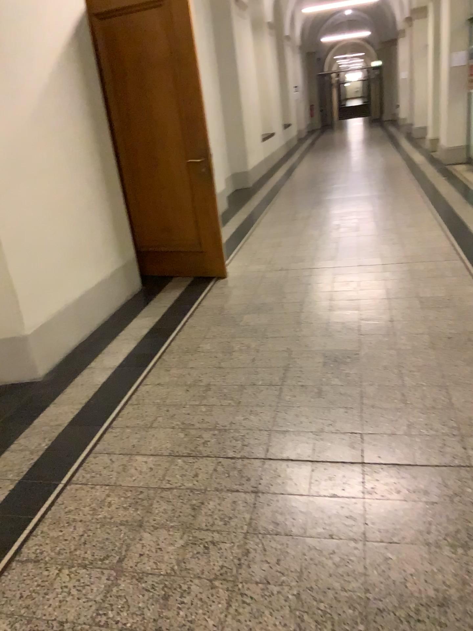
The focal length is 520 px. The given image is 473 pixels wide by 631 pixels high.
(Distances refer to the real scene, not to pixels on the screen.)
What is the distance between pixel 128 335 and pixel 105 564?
2.01 m

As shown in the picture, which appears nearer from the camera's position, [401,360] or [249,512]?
[249,512]

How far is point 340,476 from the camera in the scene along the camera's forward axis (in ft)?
6.70

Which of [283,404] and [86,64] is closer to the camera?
[283,404]

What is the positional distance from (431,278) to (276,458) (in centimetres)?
236

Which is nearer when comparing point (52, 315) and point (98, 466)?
point (98, 466)

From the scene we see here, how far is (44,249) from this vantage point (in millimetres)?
3281

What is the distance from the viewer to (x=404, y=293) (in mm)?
3742

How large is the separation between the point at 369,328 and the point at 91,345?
1.84 metres

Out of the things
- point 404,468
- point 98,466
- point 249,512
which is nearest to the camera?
point 249,512

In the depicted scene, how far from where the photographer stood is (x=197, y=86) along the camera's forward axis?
13.6ft

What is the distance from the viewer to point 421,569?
1604mm

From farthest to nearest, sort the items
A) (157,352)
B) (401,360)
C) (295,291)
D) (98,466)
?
1. (295,291)
2. (157,352)
3. (401,360)
4. (98,466)

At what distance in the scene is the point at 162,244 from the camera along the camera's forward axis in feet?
15.5

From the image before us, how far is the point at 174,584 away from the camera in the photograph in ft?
5.44

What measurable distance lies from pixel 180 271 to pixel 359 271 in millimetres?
1603

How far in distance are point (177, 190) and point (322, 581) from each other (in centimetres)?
347

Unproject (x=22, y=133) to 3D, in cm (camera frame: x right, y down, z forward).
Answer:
(-125, -103, 308)

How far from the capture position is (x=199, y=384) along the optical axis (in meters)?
2.86

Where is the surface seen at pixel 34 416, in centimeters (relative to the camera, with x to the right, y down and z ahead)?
(-105, 56, 274)

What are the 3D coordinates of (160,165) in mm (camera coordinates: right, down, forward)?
(-638, -1215, 4438)

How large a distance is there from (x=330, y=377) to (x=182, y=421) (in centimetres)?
81

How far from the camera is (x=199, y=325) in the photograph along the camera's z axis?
3.64m
